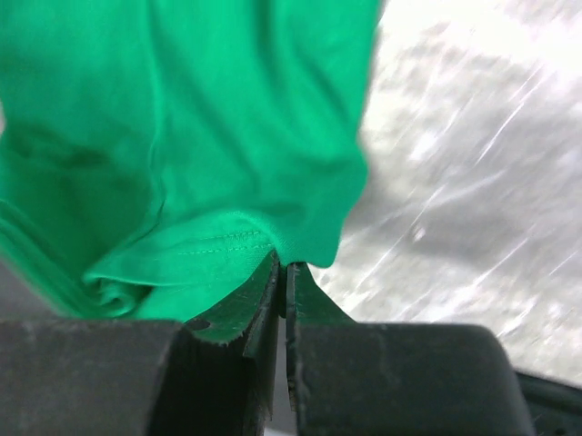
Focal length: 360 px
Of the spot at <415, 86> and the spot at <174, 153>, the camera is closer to the spot at <415, 86>.
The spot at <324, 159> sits 19 cm from the camera.
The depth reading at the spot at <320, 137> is 19 cm.
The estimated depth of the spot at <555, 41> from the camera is 15 cm.
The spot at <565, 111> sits 16 cm from the camera.
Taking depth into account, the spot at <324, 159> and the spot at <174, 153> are 9 cm apart.
